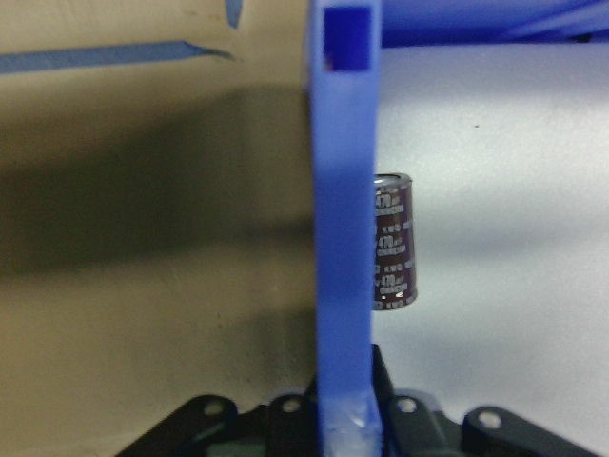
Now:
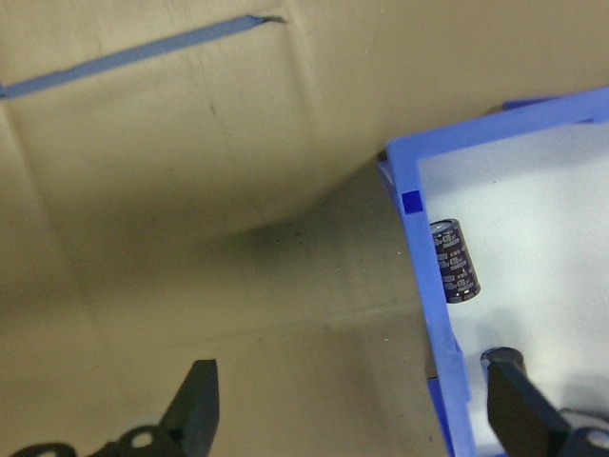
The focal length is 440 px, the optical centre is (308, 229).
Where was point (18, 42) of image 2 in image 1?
out of view
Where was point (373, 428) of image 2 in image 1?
out of view
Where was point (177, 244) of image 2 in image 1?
out of view
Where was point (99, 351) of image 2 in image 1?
out of view
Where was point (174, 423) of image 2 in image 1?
on the gripper
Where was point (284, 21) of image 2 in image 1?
out of view
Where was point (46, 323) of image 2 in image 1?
out of view
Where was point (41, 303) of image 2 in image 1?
out of view
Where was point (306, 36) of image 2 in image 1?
out of view
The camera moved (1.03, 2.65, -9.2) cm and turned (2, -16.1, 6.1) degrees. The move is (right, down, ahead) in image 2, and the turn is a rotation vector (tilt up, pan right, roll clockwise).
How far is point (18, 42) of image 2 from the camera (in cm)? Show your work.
Match in image 1: out of view, so can't triangulate
Depth ≈ 33.7 cm
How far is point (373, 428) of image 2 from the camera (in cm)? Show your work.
Match in image 1: out of view, so can't triangulate
Depth ≈ 39.4 cm
